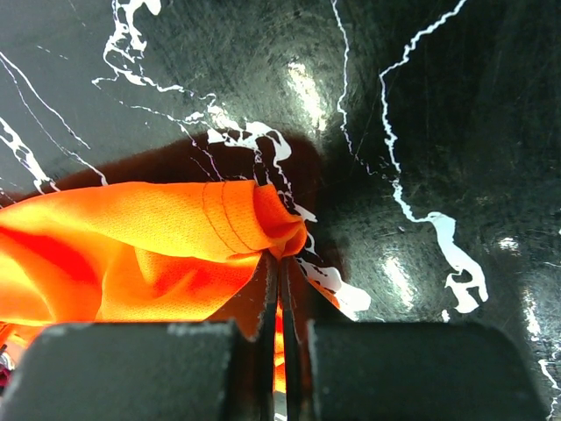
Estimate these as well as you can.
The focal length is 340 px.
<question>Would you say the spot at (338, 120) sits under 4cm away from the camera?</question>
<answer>No</answer>
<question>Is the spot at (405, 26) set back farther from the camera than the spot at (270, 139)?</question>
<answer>No</answer>
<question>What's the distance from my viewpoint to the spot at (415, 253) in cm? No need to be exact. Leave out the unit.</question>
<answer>12</answer>
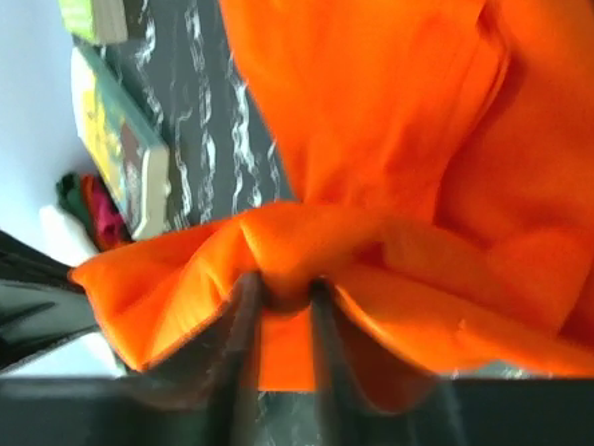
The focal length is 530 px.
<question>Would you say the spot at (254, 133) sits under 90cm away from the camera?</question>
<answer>Yes</answer>
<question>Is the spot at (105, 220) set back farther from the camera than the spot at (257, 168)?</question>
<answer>Yes</answer>
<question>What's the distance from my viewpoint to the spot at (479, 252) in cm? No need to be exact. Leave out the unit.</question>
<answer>20</answer>
